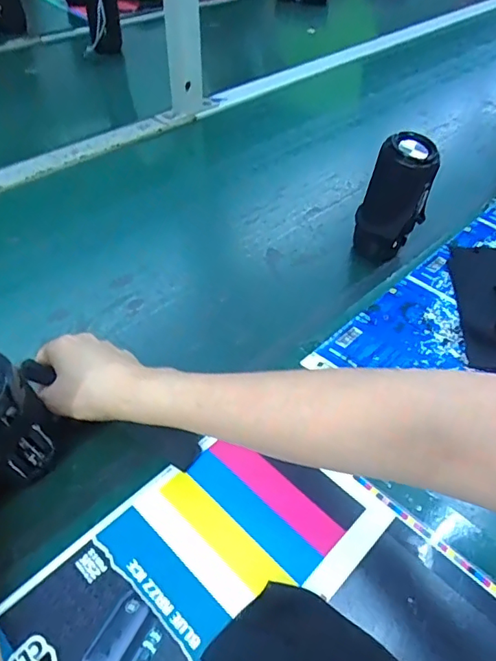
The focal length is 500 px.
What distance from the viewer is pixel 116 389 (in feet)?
1.220

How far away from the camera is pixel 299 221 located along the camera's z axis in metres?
0.668

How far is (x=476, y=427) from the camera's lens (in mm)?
267

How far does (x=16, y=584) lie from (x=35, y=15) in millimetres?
1362

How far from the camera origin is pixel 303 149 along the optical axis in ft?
2.671

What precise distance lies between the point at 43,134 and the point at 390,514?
4.488 ft

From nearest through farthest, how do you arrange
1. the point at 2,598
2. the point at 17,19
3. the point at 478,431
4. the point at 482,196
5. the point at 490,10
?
the point at 478,431, the point at 2,598, the point at 482,196, the point at 17,19, the point at 490,10

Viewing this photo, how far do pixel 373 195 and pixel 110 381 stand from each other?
1.193ft

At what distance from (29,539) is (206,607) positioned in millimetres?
145

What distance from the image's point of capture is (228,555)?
371mm

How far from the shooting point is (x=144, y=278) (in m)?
0.583

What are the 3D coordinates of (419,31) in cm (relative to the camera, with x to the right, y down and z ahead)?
(40.2, -70.3, 117.7)

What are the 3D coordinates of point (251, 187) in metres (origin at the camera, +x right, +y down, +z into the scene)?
(0.005, -0.207, 0.725)

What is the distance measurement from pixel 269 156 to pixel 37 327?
45.4cm

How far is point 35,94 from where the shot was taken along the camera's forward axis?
1255 mm

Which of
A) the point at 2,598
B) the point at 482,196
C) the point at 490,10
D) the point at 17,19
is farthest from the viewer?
the point at 490,10

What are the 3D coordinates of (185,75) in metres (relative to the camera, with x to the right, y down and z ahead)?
(-0.102, -0.415, 0.815)

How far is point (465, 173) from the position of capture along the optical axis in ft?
2.718

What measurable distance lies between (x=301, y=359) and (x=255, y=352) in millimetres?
50

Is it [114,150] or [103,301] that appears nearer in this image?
[103,301]

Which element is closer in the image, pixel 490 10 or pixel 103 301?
pixel 103 301

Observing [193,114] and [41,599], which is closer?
[41,599]

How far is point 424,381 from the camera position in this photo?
0.296 meters
